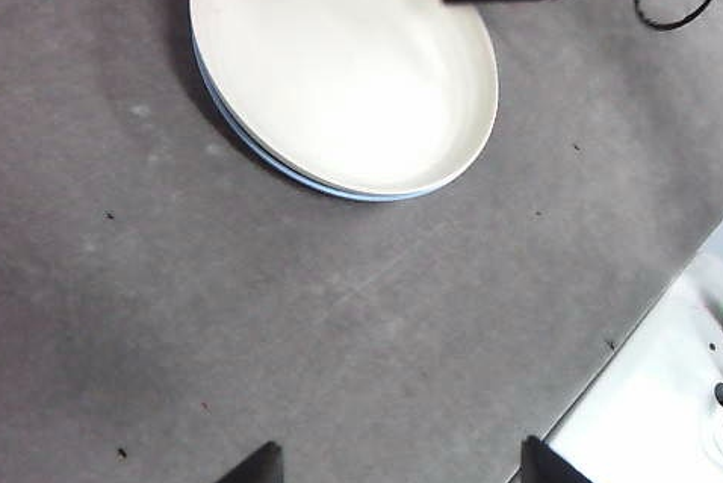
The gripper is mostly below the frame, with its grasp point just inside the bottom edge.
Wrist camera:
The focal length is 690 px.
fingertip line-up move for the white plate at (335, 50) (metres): 0.05 left and 0.06 up
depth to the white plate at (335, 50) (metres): 0.46
